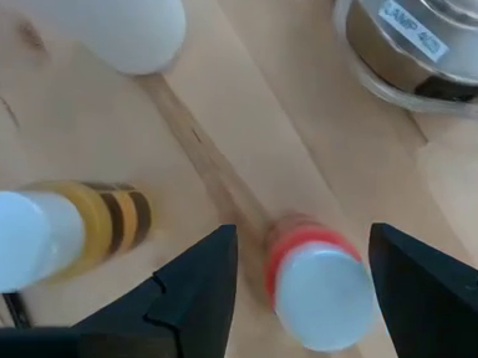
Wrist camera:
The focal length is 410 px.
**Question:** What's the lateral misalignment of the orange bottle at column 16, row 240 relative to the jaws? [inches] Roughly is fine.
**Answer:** 3 in to the left

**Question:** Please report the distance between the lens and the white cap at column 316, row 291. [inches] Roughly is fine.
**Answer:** 4 in

